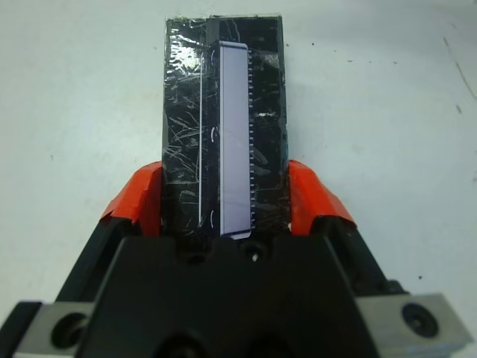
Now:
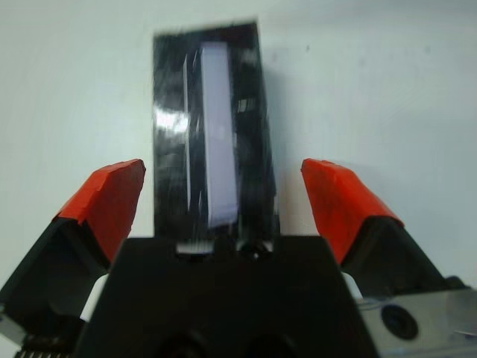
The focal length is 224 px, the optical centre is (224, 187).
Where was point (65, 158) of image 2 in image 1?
[79, 93]
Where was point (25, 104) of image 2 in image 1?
[43, 42]
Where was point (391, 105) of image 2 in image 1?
[366, 99]
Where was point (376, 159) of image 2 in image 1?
[353, 134]
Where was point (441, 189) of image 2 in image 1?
[397, 161]
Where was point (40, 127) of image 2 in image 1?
[56, 64]
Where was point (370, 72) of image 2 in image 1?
[353, 75]
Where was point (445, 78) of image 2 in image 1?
[405, 88]
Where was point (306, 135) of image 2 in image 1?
[302, 109]
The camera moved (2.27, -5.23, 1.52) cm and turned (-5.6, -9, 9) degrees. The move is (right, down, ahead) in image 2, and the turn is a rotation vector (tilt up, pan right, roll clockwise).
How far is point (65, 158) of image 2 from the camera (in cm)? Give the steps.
Same point in image 1: (79, 93)
Lens distortion: small
With the camera's turn undone = (79, 93) rotated by (5.6, 9, -9) degrees = (107, 96)
Parallax in y = 96 − 158 = -62 px
Pixels from centre = 96 − 187 = -91 px
Depth = (focal length × move down − pixels from centre × move ahead) ÷ parallax = (224 × (-5.23) − (-91) × 1.52) ÷ (-62) = (-1171.52 − (-138.32)) ÷ (-62) = -1033.2 ÷ (-62) = 16.7 cm
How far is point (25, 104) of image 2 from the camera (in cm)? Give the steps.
Same point in image 1: (43, 42)
Lens distortion: small
With the camera's turn undone = (43, 42) rotated by (5.6, 9, -9) degrees = (66, 55)
Parallax in y = 55 − 104 = -49 px
Pixels from centre = 55 − 187 = -132 px
Depth = (focal length × move down − pixels from centre × move ahead) ÷ parallax = (224 × (-5.23) − (-132) × 1.52) ÷ (-49) = (-1171.52 − (-200.64)) ÷ (-49) = -970.88 ÷ (-49) = 19.8 cm
